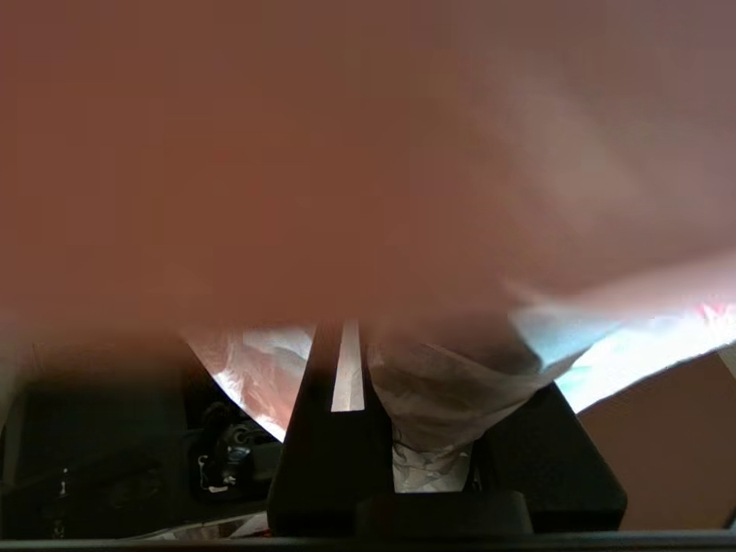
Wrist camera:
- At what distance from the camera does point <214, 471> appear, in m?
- It's about 0.405 m away.
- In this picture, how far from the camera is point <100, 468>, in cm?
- Around 41.5 cm.
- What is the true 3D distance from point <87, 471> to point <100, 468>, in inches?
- Around 0.5 in, point to point.
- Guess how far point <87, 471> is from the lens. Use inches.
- 16.4 in.
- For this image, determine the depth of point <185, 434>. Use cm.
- Around 42.4 cm.
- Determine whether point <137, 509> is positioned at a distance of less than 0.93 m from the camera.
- Yep.
